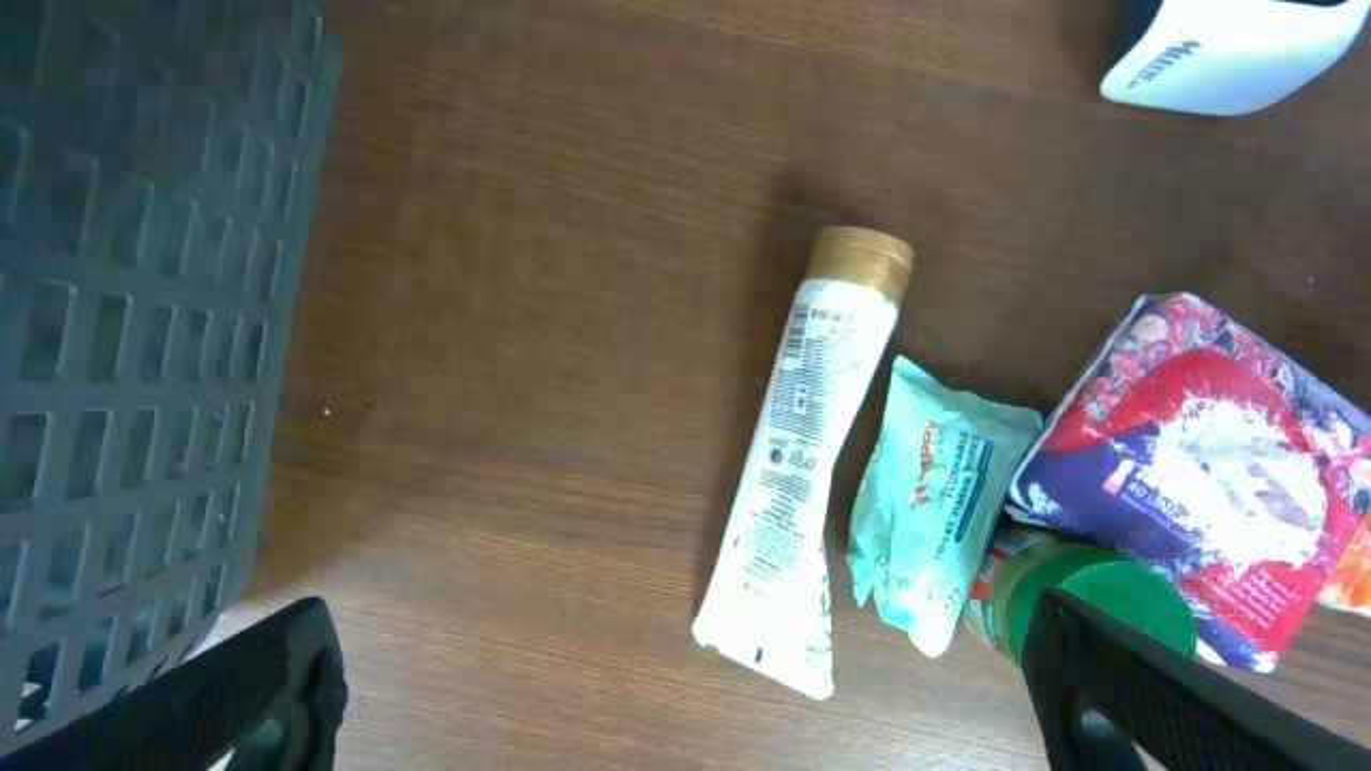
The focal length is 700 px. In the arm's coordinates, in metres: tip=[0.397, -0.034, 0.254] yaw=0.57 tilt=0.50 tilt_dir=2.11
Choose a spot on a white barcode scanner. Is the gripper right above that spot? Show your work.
White barcode scanner: at (1222, 56)
Spot straight below the gripper: (675, 476)
Offset right in the image ≈ 0.251 m
Offset up in the image ≈ 0.201 m
Image right, in the arm's axes = (cos(yaw), sin(yaw)) = (cos(0.57), sin(0.57)) = (0.842, 0.540)
Image up, in the arm's axes = (-sin(yaw), cos(yaw)) = (-0.540, 0.842)
Move = offset right × image right + offset up × image up = 0.251 × (0.842, 0.540) + 0.201 × (-0.540, 0.842) = (0.103, 0.305) m
Goal = tip + move = (0.397, -0.034) + (0.103, 0.305) = (0.500, 0.271) m
Distance to move = √(0.103² + 0.305²) = 0.322 m
Lined up (within 0.02 m)? 0.322 ≥ 0.02, so no
